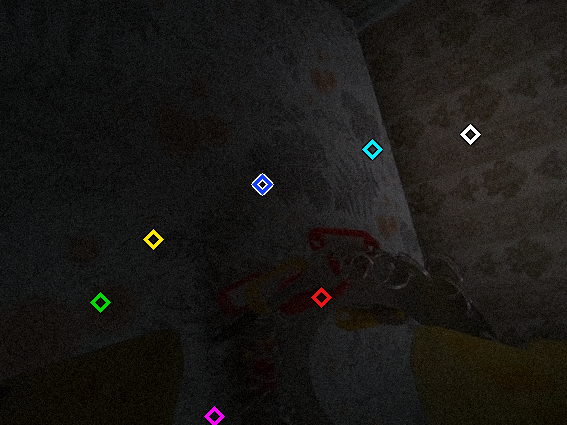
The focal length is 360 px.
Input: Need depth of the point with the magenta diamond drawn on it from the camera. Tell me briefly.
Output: Roughly 24.7 centimeters.
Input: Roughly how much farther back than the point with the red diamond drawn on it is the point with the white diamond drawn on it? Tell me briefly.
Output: 43.1 centimeters more distance.
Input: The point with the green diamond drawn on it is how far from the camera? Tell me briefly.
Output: About 21.0 centimeters.
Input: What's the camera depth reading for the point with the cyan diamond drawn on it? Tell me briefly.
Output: Depth: 59.6 centimeters.
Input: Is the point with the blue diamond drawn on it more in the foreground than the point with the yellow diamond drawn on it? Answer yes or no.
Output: No
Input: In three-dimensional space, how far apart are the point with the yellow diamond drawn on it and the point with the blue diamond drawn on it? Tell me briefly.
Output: My estimate is 13.3 centimeters.
